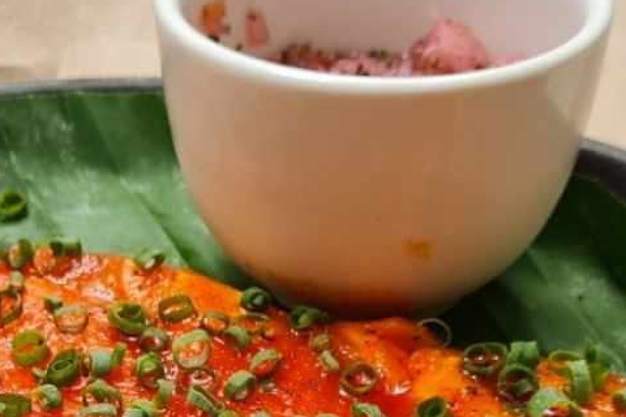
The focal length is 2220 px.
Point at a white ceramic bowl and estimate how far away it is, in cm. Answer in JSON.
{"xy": [380, 138], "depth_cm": 43.2}
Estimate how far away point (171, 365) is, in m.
0.43
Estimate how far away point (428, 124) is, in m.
0.43
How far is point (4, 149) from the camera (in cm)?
50.6
